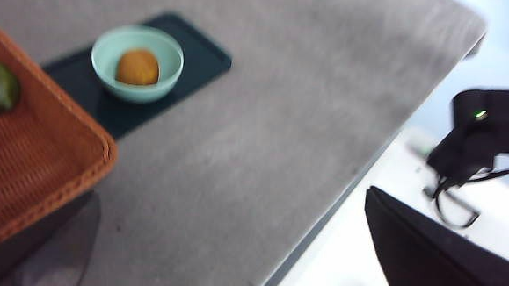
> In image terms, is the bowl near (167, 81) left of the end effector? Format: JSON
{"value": true}
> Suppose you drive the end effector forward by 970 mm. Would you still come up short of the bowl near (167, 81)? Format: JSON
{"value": false}
